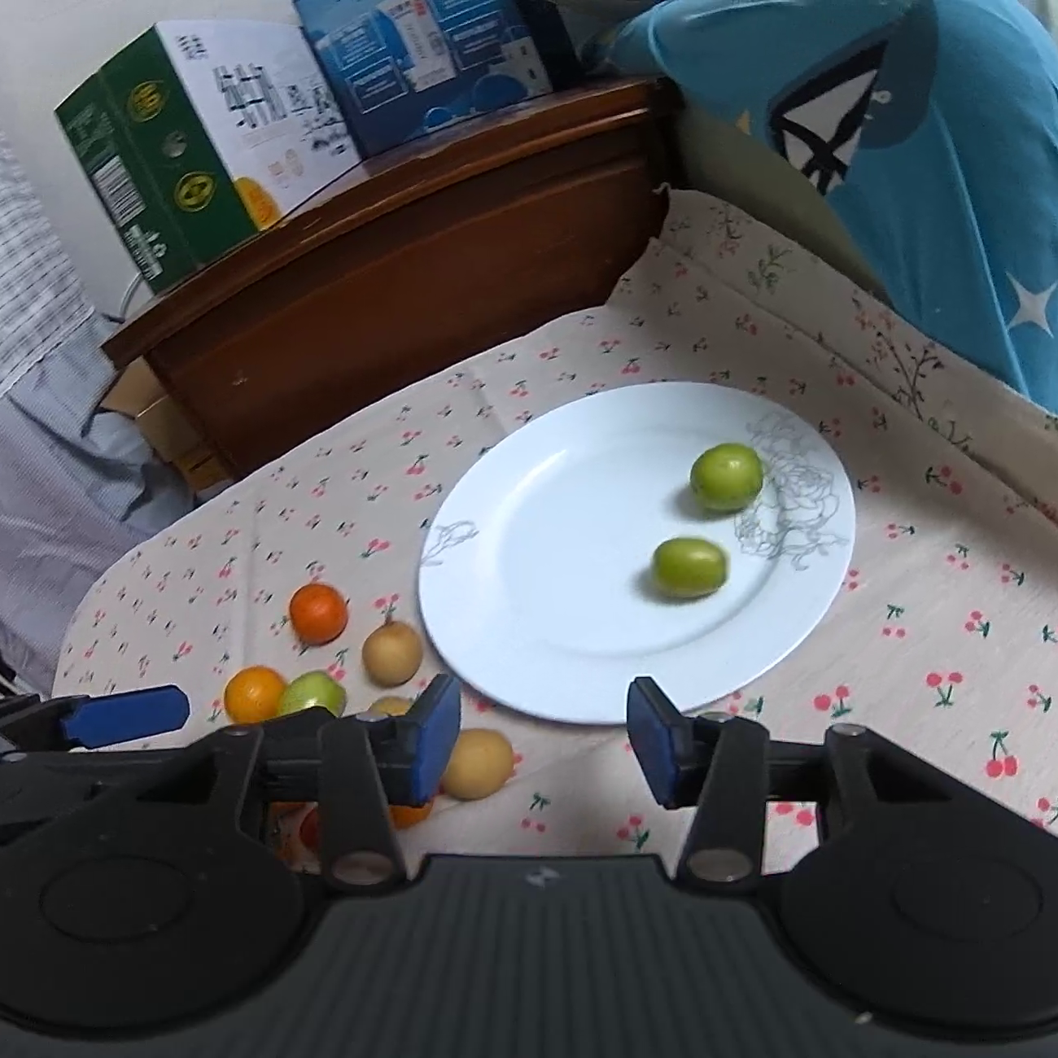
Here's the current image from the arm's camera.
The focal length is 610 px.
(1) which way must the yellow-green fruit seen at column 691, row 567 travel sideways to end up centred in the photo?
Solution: left
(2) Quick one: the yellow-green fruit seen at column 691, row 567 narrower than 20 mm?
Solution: no
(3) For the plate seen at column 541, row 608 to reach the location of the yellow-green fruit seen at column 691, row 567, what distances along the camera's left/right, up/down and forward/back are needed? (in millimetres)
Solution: right by 60 mm, up by 19 mm and back by 32 mm
